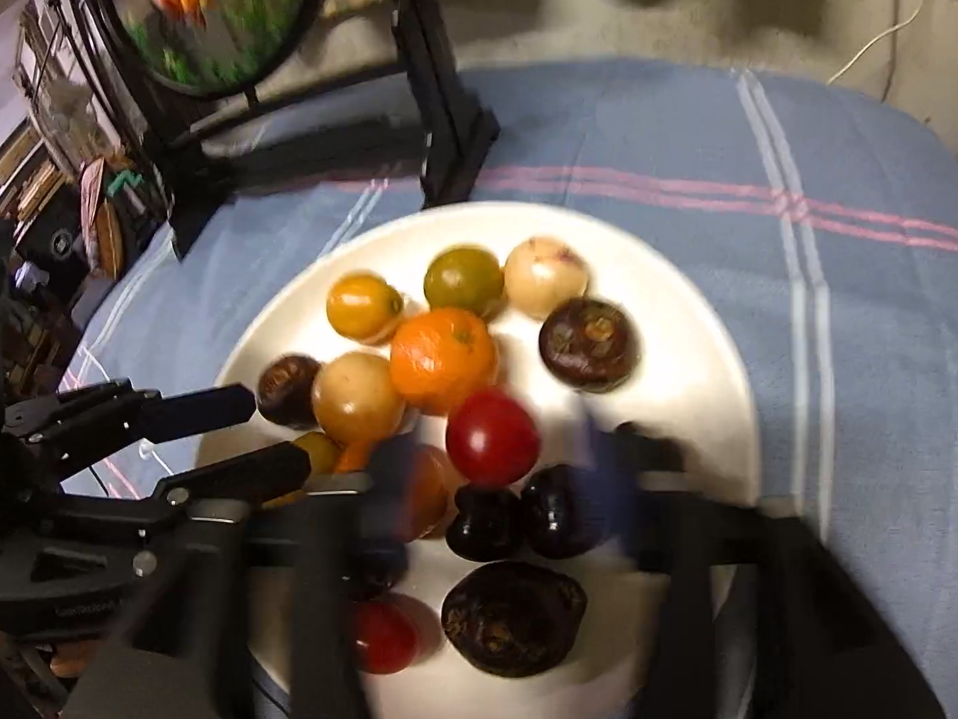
<question>To bring the red tomato seen at (492, 437) to the white oval plate seen at (686, 389), is the motion to the right or to the left in the image?</question>
<answer>right</answer>
<question>I need the tan round fruit seen at (358, 404) at the white oval plate seen at (686, 389). Do I move it left or right in the picture?</question>
<answer>right</answer>
<question>Work out the camera-relative left/right, up/down and forward/back move that takes the dark brown fruit seen at (585, 340) to the spot where the white oval plate seen at (686, 389) is. Answer in inches. Positive means right and down and forward.</question>
<answer>1.5, 0.7, -0.7</answer>
